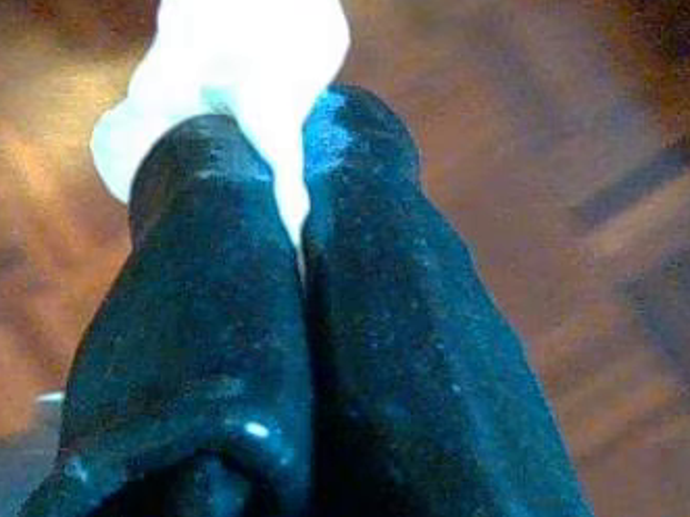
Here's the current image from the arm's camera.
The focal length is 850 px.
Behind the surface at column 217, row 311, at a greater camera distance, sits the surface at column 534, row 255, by 24.2 inches.
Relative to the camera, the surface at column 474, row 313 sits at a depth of 2.4 inches.
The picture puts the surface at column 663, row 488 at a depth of 27.6 inches.
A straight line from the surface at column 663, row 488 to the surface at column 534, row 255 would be 8.4 inches long.
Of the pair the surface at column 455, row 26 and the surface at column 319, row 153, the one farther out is the surface at column 455, row 26.
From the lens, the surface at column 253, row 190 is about 2.6 inches away.
